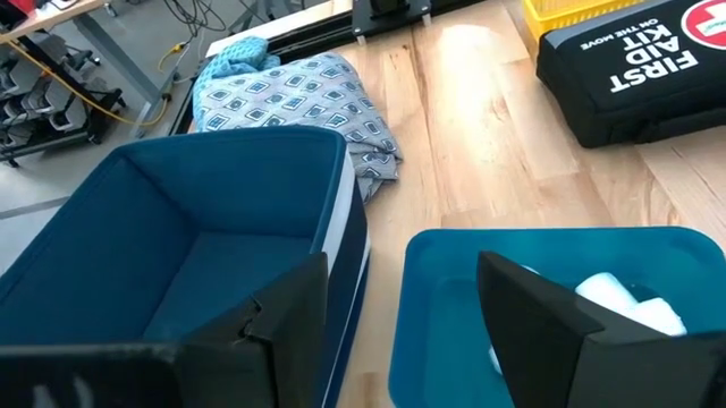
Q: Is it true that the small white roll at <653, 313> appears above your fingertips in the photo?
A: No.
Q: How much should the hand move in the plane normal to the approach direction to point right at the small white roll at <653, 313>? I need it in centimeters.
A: It's 15.7cm to the right and 7.5cm down in the gripper's frame.
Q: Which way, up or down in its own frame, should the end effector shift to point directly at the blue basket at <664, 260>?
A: For pointing at the blue basket at <664, 260>, the required vertical shift in gripper coordinates is down.
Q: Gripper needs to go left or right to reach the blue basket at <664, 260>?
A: That's right.
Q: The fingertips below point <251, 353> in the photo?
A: No.
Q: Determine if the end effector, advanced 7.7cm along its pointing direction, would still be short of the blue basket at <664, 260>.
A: Yes.
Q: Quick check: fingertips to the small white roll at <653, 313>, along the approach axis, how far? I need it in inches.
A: Around 3.2in to go.
